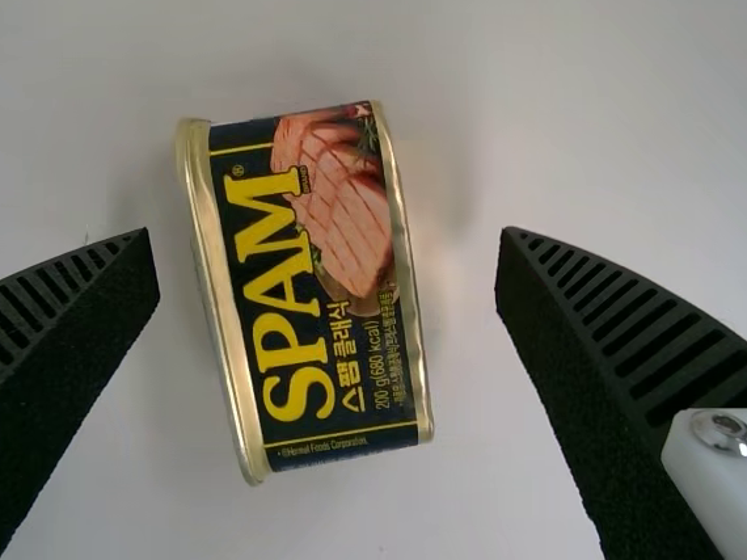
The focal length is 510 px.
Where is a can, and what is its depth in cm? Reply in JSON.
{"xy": [300, 244], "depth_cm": 12.3}
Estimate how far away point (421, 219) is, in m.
0.17
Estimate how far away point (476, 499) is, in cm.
19.0
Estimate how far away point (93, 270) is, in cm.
10.8
